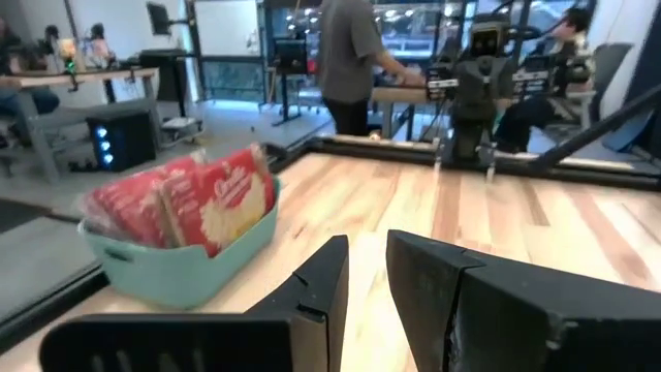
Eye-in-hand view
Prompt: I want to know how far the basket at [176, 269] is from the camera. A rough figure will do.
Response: 30 cm

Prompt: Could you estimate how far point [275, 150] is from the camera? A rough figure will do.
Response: 72 cm

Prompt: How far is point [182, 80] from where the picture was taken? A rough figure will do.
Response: 379 cm

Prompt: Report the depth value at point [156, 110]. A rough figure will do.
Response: 309 cm

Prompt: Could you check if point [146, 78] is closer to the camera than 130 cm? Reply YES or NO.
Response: NO

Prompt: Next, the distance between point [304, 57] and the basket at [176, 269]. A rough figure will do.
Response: 380 cm

